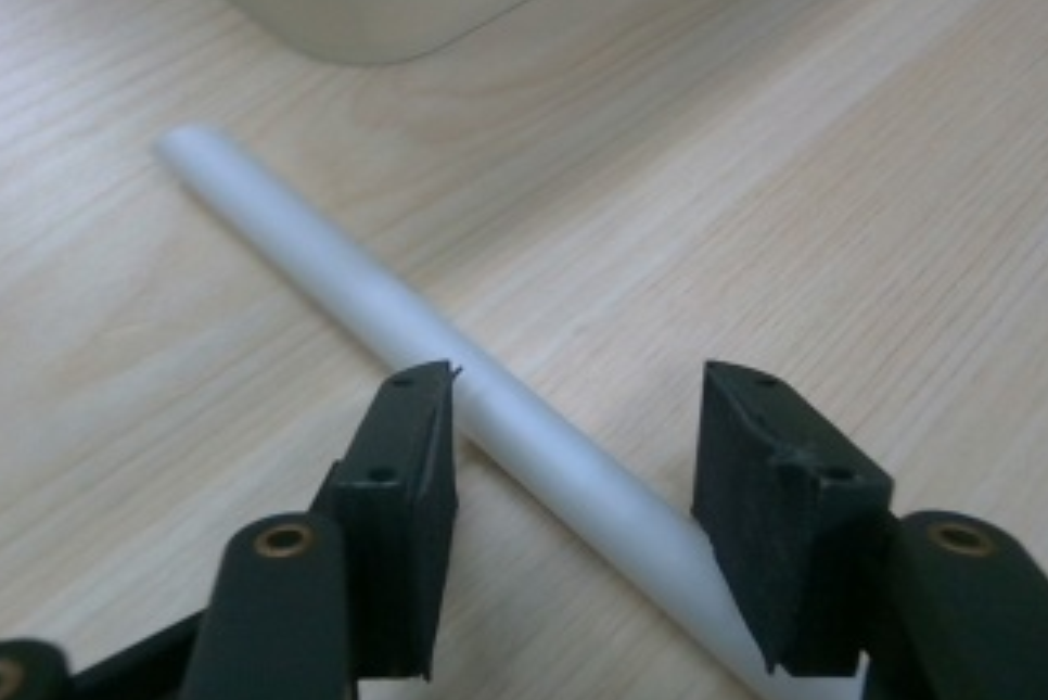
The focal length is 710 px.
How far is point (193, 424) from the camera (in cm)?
11.7
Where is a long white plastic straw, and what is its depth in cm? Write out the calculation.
Pixel: (655, 545)
Opposite edges: (503, 464), (551, 410)
Size in the image = sqrt((551 - 503)**2 + (464 - 410)**2) = 72 px
Actual size ~ 1.1 cm
Depth = focal length * actual size / size in the image = 710 * 1.1 / 72 = 10.8 cm
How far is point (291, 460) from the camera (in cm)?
11.5
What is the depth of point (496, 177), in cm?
14.2
